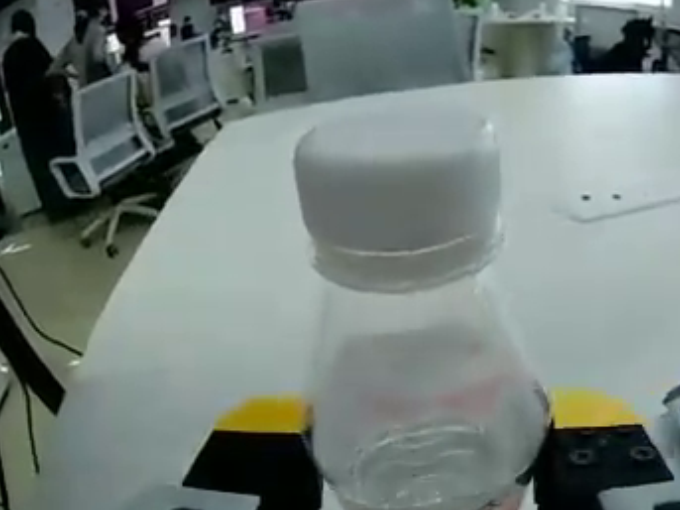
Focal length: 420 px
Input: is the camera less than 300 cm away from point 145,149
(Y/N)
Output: Y
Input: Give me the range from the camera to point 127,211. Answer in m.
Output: 2.28 m
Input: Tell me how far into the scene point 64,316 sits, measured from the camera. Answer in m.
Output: 1.71 m
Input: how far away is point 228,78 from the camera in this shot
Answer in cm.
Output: 321 cm
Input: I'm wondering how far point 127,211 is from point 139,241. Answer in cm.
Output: 25 cm
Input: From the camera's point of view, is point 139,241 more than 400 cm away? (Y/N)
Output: N
